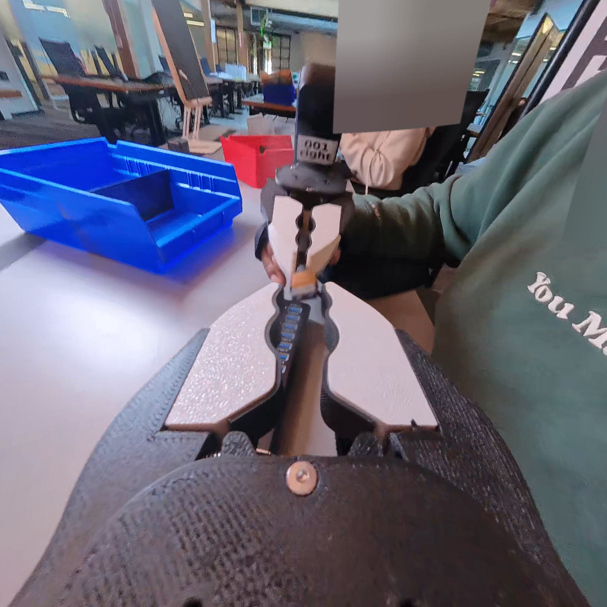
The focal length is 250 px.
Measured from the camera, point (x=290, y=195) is 0.251 m away.
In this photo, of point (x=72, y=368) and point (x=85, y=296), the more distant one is point (x=85, y=296).
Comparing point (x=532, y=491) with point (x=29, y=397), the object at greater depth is point (x=29, y=397).
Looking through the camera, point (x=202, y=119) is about 4.768 m away.
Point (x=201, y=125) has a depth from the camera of 4.648 m.
